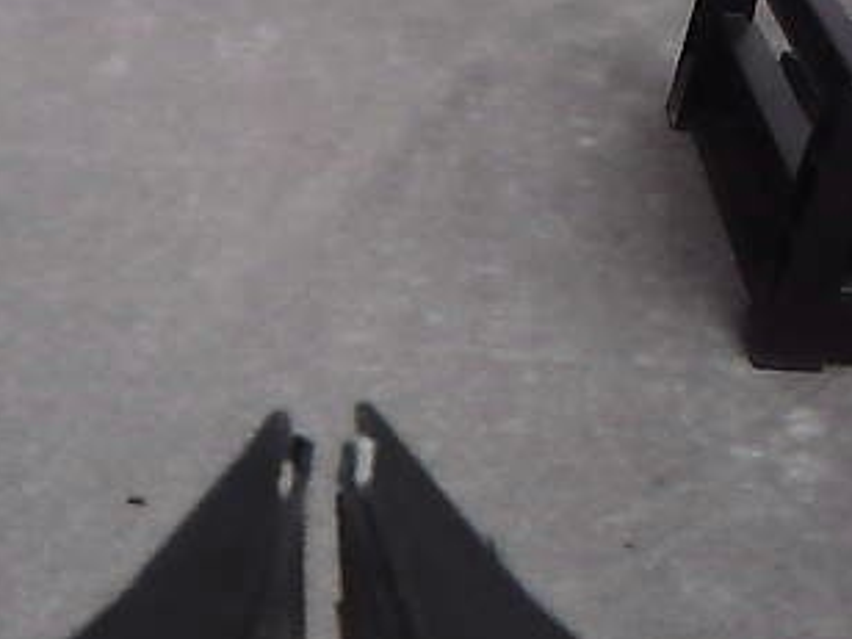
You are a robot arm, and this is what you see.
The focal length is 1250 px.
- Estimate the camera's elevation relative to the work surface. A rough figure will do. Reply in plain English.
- The camera is at 206 millimetres.
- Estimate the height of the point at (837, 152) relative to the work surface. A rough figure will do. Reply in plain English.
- Its height is 61 millimetres.
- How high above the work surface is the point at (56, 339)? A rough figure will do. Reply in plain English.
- It's 0 millimetres up.
